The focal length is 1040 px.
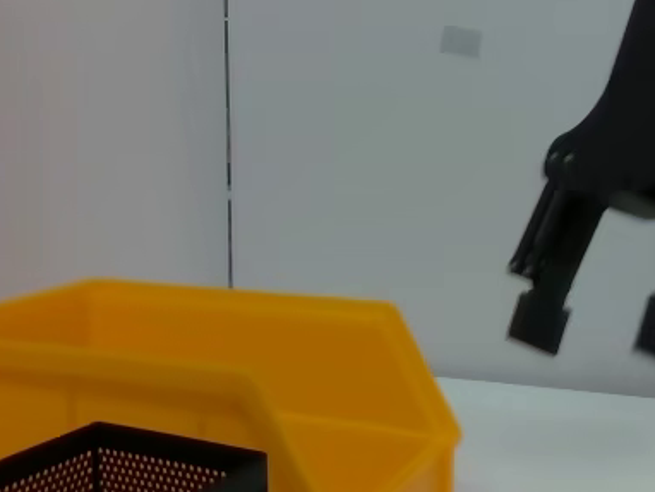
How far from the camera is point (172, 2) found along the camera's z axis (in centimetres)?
78.5

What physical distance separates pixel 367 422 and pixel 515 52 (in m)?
0.380

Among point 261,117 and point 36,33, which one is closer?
point 36,33

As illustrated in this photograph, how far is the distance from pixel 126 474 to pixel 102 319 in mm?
217

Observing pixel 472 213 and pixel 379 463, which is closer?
pixel 379 463

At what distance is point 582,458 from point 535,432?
0.053 meters

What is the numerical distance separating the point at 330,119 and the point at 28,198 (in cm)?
27.6

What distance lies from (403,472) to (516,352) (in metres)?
0.390

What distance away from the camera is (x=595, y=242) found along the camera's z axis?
782 millimetres

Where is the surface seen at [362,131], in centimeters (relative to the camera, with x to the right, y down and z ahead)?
(2.8, -9.1, 82.8)

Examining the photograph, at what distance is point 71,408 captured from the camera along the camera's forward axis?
41.9cm

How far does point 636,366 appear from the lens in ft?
2.565

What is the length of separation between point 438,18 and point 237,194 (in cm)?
22.0

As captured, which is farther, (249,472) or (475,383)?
(475,383)

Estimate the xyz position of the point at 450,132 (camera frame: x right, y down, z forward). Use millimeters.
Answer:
(94, -87, 805)

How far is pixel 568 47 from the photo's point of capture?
0.767m

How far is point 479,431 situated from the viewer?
0.686m

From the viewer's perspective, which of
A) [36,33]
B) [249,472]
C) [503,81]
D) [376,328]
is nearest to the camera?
[249,472]

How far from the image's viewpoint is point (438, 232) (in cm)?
82.0

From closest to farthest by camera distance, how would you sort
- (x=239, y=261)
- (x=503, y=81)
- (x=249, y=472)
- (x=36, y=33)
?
1. (x=249, y=472)
2. (x=36, y=33)
3. (x=503, y=81)
4. (x=239, y=261)

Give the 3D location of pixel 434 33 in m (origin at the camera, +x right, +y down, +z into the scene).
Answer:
(0.082, -0.162, 0.798)

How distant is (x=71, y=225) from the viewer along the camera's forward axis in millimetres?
685

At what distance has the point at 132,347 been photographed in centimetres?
55.3
